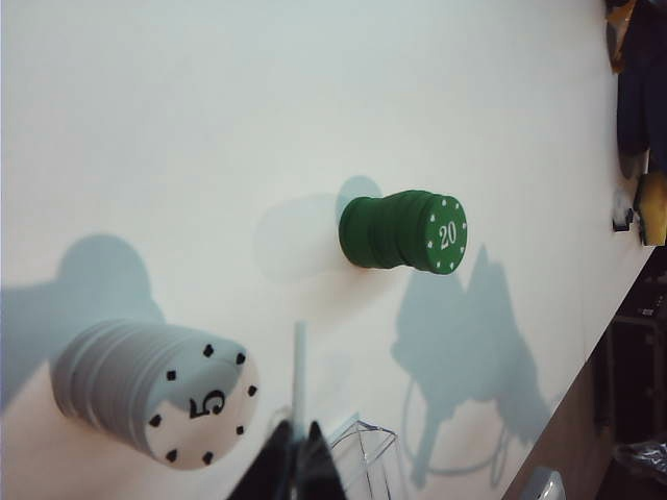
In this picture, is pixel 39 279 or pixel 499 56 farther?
pixel 499 56

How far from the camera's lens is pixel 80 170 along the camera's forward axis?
15.7 cm

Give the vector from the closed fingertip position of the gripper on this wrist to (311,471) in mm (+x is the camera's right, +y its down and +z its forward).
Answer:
(4, 0, -14)

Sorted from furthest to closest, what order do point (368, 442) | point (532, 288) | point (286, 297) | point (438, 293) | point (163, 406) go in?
point (532, 288)
point (438, 293)
point (368, 442)
point (286, 297)
point (163, 406)

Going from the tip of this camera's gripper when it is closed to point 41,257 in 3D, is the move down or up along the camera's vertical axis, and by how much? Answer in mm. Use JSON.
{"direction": "up", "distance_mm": 36}

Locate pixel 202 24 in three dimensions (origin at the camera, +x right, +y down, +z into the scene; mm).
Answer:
(-54, -89, 185)

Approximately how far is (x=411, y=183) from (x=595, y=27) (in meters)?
0.42

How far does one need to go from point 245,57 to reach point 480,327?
28.0 cm

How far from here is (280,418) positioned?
23.0 centimetres

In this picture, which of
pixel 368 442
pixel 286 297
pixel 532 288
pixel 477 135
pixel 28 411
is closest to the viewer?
pixel 28 411

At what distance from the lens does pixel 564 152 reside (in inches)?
19.82

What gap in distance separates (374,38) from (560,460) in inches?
143.36

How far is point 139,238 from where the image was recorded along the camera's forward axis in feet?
0.57

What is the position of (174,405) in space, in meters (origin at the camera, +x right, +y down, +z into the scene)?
(-0.046, 0.043, 0.131)

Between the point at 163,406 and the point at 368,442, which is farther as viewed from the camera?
the point at 368,442

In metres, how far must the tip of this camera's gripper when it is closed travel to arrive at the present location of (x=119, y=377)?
0.07

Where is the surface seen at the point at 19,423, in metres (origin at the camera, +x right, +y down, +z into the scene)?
(-0.101, 0.054, 0.149)

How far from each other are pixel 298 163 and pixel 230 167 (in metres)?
0.04

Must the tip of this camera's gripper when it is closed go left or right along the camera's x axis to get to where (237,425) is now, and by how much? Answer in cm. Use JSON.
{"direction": "left", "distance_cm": 2.3}

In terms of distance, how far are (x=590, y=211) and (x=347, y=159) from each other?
45.1cm

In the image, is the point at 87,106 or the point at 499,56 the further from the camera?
the point at 499,56

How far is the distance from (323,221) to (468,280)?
0.17 meters

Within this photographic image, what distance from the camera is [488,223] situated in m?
0.38

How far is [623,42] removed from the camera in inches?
23.52

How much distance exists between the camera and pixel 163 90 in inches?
6.92

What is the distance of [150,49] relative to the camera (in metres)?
0.17

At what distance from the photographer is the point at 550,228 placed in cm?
48.9
